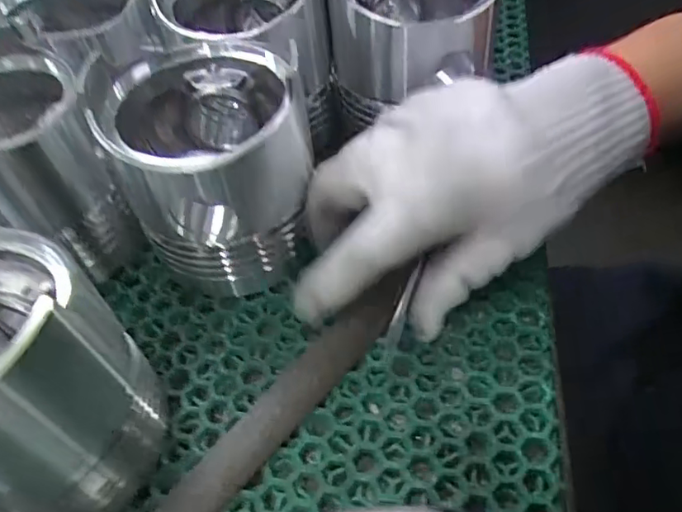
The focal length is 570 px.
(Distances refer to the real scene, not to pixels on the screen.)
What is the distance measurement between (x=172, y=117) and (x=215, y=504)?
0.169m

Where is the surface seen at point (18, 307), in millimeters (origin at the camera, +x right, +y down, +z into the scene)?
(-107, 17, 190)

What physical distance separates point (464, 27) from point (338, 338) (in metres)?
0.151

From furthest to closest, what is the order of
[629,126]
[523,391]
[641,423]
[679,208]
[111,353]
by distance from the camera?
[679,208]
[641,423]
[629,126]
[523,391]
[111,353]

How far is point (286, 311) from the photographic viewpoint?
0.264m

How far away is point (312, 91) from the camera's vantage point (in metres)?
0.307

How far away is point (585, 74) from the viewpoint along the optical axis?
25.8 cm

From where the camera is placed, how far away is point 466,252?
0.767ft

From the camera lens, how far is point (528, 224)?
0.754 feet

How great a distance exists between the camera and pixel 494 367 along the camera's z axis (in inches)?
9.38

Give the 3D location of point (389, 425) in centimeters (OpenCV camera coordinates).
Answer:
(1.9, 6.7, 22.8)

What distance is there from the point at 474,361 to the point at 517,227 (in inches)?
2.31

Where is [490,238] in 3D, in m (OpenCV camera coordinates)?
(0.060, -0.007, 0.231)

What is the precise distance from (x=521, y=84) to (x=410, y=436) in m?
0.159

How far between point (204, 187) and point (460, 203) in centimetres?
10.3

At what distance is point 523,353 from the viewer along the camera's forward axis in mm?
239

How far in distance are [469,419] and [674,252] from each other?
0.938ft

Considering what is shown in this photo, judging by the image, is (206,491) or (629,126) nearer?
(206,491)

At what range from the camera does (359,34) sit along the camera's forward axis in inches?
10.46

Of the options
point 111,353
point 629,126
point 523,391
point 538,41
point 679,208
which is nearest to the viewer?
point 111,353

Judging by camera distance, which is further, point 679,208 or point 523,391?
point 679,208

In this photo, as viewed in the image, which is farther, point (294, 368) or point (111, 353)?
point (294, 368)

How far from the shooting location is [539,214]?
0.749 ft
